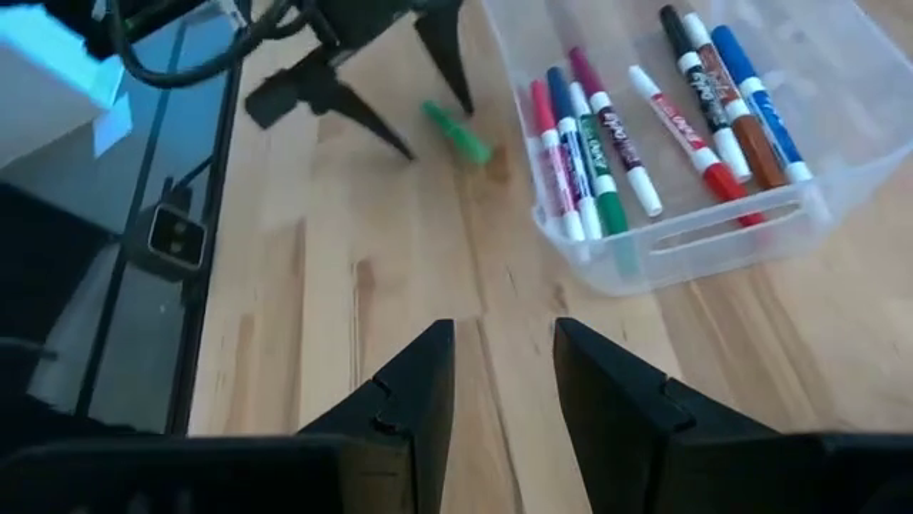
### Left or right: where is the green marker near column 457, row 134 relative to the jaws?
left

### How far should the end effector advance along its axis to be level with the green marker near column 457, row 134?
0.245 m

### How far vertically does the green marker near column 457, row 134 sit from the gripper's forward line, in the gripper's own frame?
up: 0.021 m

